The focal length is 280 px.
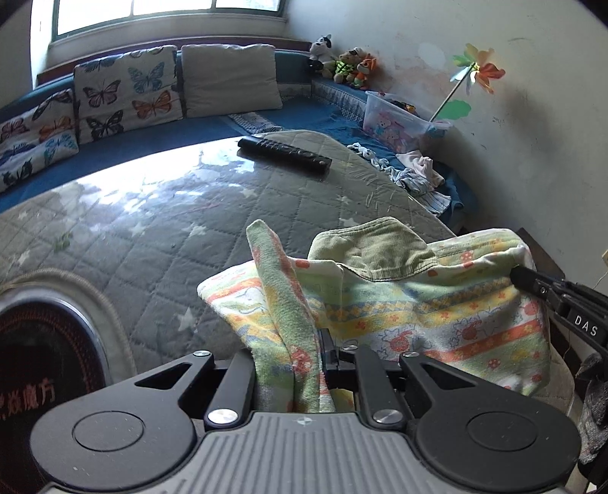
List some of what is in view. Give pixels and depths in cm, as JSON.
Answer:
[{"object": "tabletop", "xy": [171, 236], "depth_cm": 29.5}, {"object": "remote", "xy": [285, 152], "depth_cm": 44.3}, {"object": "little printed garment", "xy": [437, 323], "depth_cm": 19.5}]

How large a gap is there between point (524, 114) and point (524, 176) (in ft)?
1.045

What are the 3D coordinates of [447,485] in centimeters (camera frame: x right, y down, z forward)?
(2.7, 4.2, 3.7)

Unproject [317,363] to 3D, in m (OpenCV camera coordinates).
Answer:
(0.004, 0.038, 0.106)

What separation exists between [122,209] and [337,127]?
1415 mm

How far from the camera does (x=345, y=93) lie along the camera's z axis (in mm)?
1532

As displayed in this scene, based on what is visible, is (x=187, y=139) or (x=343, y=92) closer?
(x=187, y=139)

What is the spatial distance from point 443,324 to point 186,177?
380mm

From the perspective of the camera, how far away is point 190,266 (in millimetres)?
274

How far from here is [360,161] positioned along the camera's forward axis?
1.661ft

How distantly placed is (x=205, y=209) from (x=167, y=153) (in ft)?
0.612

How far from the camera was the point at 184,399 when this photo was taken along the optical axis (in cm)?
6.6

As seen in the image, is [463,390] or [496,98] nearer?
[463,390]

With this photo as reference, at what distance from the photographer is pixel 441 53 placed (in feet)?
3.571

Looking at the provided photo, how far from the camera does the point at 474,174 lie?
4.133 ft

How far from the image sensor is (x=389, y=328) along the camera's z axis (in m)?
0.187

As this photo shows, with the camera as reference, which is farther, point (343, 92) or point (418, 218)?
point (343, 92)
